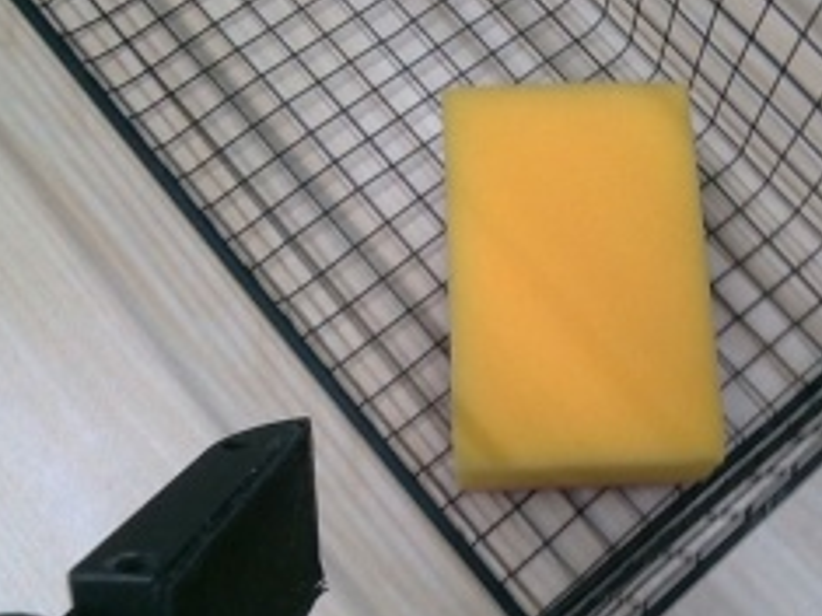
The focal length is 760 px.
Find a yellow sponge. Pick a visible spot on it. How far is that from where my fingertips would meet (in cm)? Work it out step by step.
Where the fingertips would meet: at (587, 449), depth: about 11.2 cm
Yellow sponge: at (582, 281), depth: about 20.0 cm
Ahead = object depth - fingertip depth = 20.0 - 11.2 = 8.8 cm
Right of the fingertips: about 0.6 cm
Down from the fingertips: about -3.9 cm
Distance = sqrt(ahead^2 + right^2 + down^2) = sqrt(8.8^2 + 0.6^2 + (-3.9)^2) = 9.6 cm
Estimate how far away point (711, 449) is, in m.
0.19
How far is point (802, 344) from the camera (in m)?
0.24
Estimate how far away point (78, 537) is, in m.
0.21
